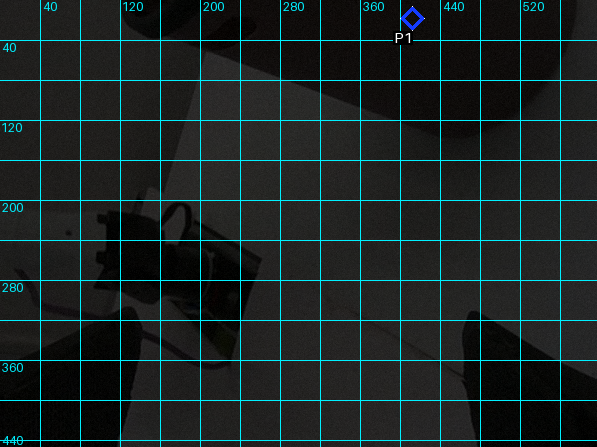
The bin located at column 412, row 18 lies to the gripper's right.
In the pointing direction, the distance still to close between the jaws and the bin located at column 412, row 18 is two hundred twenty-seven millimetres.
